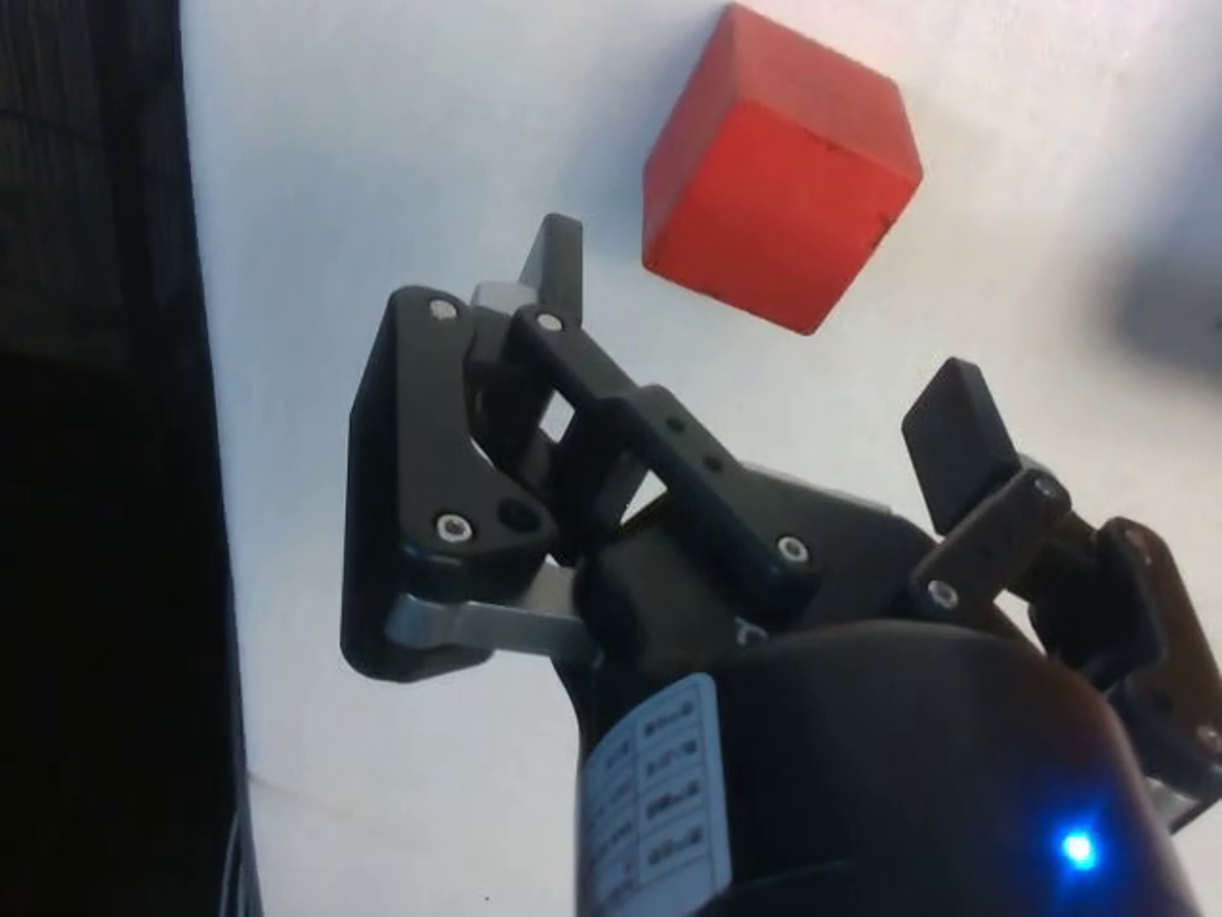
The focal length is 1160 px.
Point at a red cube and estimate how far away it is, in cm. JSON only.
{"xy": [783, 170], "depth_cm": 25.7}
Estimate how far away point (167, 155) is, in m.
1.025
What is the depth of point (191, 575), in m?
1.240
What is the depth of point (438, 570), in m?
0.138
